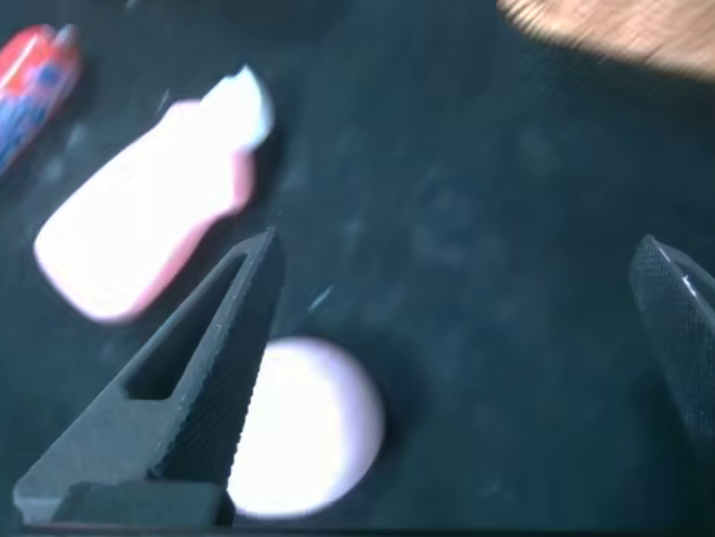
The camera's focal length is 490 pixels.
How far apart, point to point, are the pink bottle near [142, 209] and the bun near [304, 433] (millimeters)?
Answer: About 117mm.
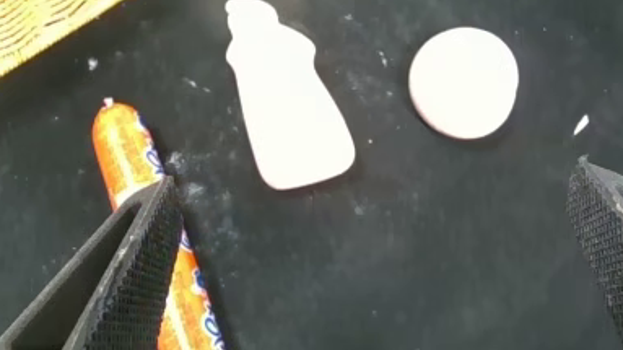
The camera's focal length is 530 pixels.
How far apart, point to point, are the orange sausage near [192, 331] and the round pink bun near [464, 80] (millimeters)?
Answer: About 211mm.
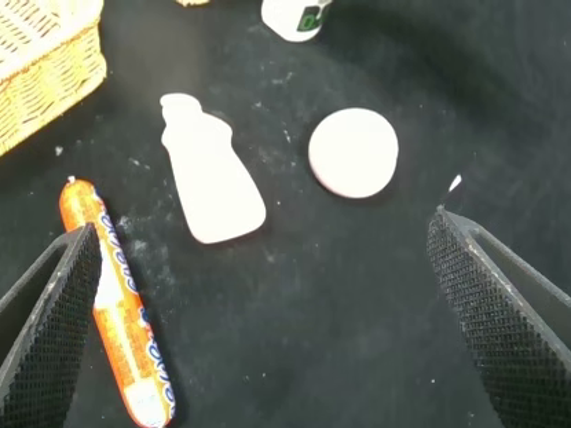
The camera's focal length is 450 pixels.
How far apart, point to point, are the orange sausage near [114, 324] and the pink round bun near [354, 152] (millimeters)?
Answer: About 210mm.
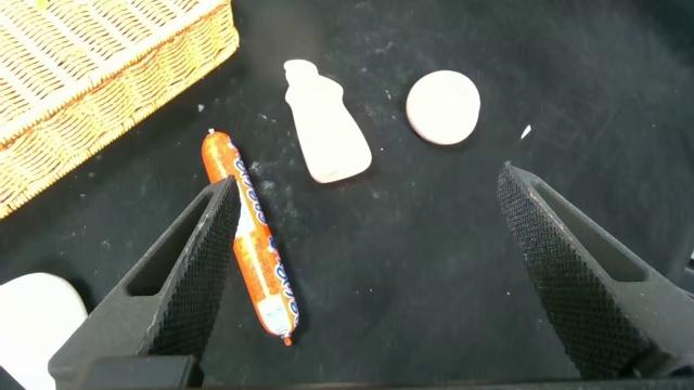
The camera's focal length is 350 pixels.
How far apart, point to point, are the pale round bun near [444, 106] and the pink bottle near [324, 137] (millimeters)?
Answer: About 114mm.
